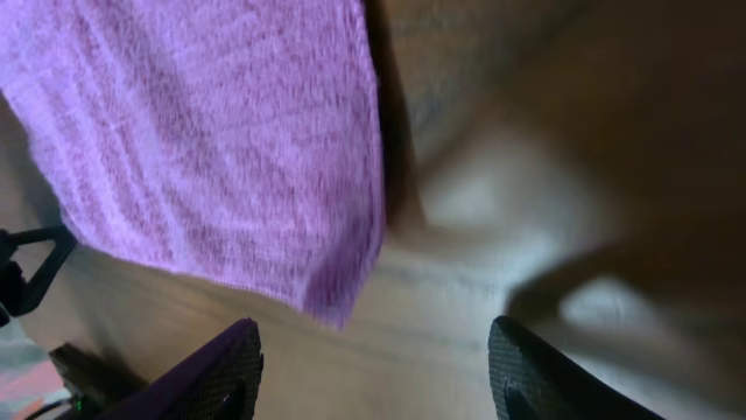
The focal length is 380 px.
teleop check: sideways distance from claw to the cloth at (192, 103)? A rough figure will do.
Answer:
61 mm left
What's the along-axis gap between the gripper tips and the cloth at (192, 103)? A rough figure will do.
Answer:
approximately 61 mm
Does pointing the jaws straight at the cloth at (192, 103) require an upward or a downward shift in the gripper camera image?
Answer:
up
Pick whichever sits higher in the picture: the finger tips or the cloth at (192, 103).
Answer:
the cloth at (192, 103)
